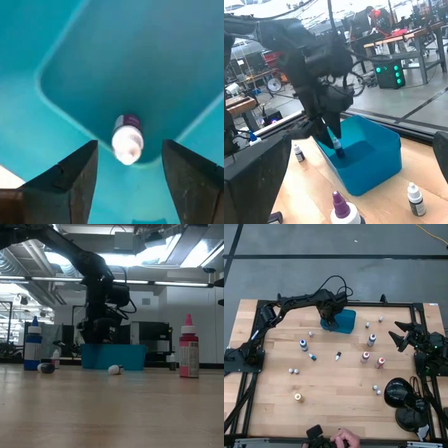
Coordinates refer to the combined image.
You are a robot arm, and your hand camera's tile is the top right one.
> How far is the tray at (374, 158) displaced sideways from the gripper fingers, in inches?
Right 1.7 in
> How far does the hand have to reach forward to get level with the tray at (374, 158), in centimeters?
19.6 cm
